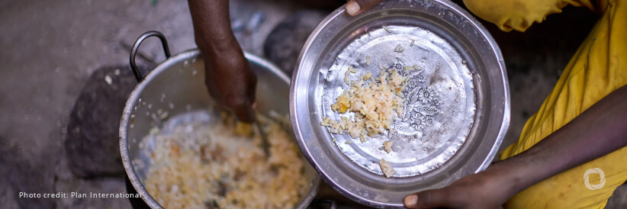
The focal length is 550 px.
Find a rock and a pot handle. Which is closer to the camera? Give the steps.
Rock: at (98, 123), depth ≈ 100.7 cm
Pot handle: at (137, 47), depth ≈ 78.4 cm
Compare the depths: 78.4 < 100.7
Answer: pot handle
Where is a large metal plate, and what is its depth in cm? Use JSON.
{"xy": [422, 98], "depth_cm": 75.8}
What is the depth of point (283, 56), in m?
1.041
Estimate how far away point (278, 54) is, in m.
1.044
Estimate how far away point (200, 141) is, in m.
0.962
